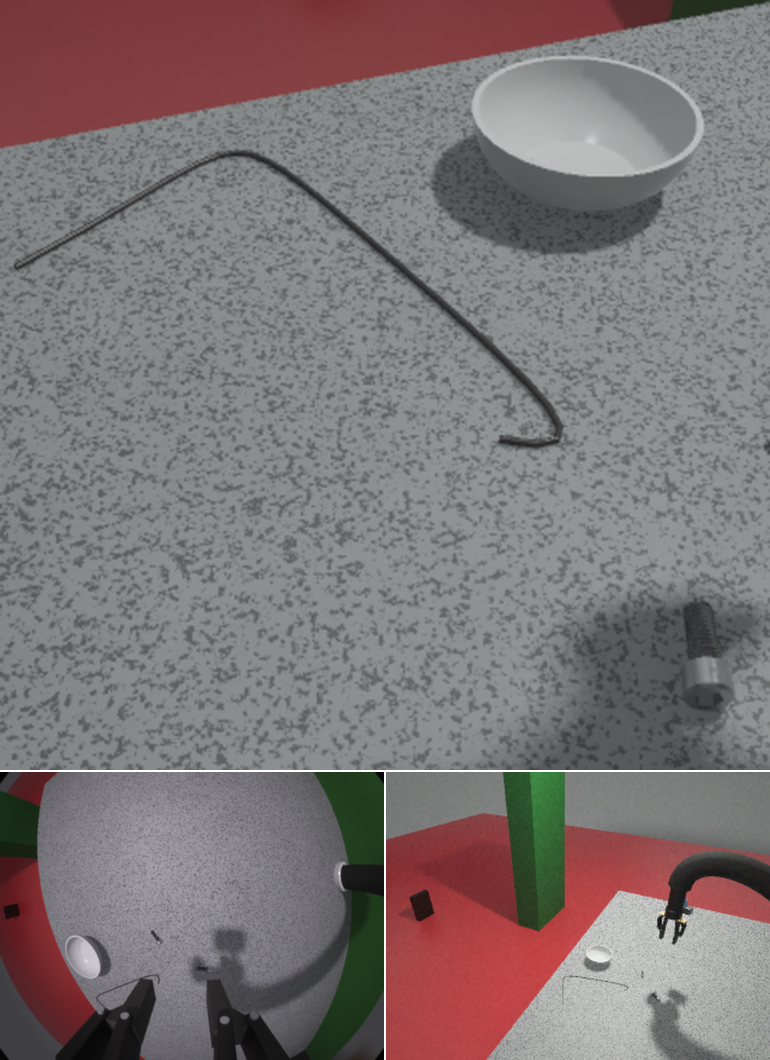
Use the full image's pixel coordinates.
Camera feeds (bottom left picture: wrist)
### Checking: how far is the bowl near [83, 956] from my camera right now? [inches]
About 11.2in from the camera.

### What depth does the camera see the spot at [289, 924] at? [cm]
Somewhere near 28.4cm.

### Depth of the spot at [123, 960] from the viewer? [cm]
The spot at [123, 960] sits about 29.1cm away.

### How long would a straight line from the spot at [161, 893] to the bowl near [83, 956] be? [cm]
The distance is about 26.0cm.

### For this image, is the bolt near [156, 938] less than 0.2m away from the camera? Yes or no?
No.

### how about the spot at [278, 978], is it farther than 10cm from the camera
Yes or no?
Yes.

